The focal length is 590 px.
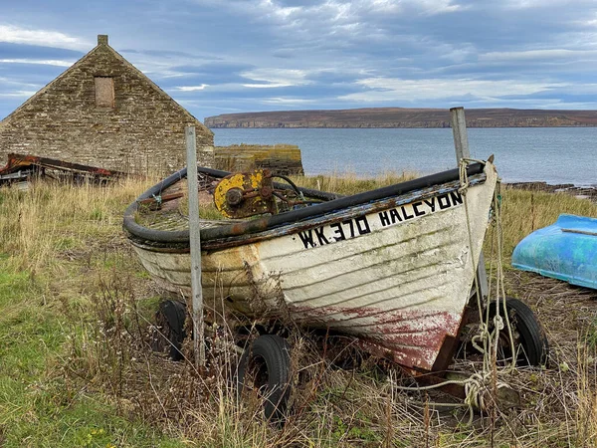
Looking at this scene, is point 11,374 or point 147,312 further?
point 147,312

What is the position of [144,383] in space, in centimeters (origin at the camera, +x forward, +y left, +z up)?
(397, 104, -108)

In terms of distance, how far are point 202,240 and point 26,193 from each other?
9.79 m

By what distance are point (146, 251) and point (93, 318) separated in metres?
0.84

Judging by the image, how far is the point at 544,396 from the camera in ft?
13.6

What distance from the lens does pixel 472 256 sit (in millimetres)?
3957

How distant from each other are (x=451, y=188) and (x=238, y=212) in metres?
1.92

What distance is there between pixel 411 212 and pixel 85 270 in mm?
4948

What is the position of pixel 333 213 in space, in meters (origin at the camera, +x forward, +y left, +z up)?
(3.94, -0.24, 0.07)

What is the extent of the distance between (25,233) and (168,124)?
45.7ft

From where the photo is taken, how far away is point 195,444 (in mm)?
3340

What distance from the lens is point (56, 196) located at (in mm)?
12094

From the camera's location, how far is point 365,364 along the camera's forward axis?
4.45 meters

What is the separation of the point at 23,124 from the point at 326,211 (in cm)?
1993

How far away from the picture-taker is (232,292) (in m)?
4.66

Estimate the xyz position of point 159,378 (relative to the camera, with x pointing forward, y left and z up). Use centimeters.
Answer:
(430, 102, -113)

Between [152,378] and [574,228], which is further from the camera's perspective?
[574,228]

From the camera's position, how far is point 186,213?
7.05 metres

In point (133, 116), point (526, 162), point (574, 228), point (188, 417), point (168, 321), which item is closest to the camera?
point (188, 417)

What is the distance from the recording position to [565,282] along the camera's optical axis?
6883 millimetres

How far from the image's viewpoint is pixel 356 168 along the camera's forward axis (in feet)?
153

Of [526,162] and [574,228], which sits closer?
[574,228]

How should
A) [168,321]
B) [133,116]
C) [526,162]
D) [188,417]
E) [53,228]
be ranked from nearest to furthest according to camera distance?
[188,417] → [168,321] → [53,228] → [133,116] → [526,162]
